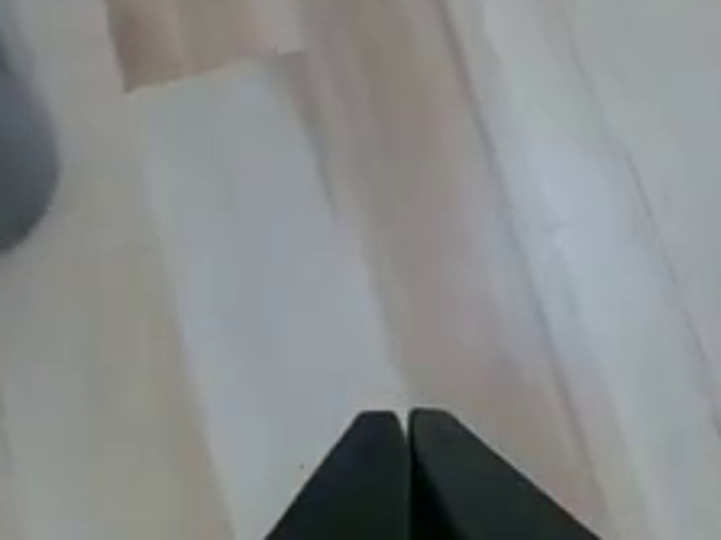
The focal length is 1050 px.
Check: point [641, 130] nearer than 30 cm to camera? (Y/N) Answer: Y.
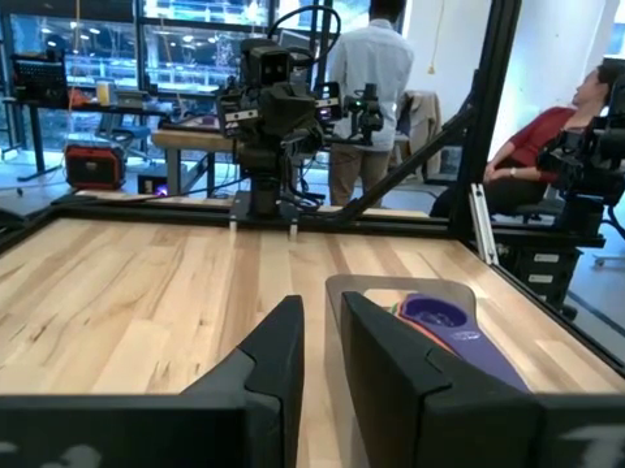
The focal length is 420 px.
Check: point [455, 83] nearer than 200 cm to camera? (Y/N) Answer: N.
